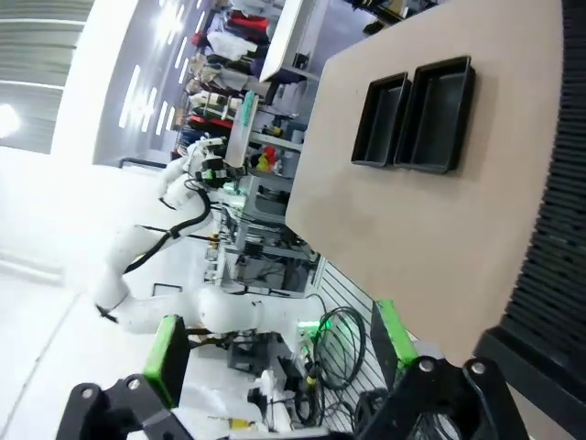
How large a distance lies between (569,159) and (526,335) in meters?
0.185

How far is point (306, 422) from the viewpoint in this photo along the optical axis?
0.951m

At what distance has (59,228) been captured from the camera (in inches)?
141.71

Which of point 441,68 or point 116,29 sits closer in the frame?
point 441,68

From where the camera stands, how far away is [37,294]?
132.79 inches

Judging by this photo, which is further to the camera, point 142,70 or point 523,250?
point 142,70

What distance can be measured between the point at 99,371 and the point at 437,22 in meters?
3.700

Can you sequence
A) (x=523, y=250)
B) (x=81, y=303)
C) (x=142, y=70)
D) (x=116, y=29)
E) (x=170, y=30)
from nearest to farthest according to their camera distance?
1. (x=523, y=250)
2. (x=116, y=29)
3. (x=81, y=303)
4. (x=142, y=70)
5. (x=170, y=30)

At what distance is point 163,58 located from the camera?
539.7cm

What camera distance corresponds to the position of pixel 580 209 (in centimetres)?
23.6

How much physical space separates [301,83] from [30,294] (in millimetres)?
4721

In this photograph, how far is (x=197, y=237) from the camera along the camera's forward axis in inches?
111.76

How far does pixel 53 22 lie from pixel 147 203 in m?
2.843

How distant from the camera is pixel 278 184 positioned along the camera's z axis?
268.0cm

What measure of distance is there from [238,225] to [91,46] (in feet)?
10.164

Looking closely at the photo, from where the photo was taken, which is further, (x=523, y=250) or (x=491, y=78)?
(x=491, y=78)

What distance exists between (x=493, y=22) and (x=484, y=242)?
1.136ft

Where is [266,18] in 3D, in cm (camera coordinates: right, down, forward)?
(-48.7, -368.3, 501.5)

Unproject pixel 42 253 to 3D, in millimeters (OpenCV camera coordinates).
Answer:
(-3425, 338, 3583)

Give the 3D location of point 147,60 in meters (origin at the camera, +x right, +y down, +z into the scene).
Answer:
(-2.386, -2.722, 4.552)

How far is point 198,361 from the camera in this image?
3.565 meters

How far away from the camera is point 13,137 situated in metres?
3.100

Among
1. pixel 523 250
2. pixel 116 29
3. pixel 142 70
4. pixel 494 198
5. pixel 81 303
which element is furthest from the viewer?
pixel 142 70
